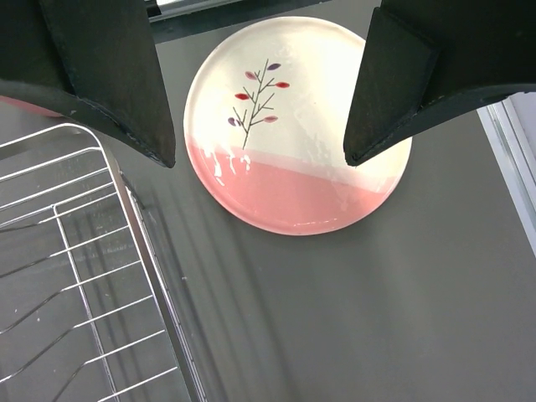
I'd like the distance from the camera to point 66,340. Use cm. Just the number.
27.7
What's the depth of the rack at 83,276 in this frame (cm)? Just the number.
28.5
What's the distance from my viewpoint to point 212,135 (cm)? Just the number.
29.9
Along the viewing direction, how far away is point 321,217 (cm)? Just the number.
29.2
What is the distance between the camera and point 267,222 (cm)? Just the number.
29.0
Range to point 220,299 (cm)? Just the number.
28.6
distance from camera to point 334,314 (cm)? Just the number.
28.8
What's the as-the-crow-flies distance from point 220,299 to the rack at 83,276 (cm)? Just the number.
12.2
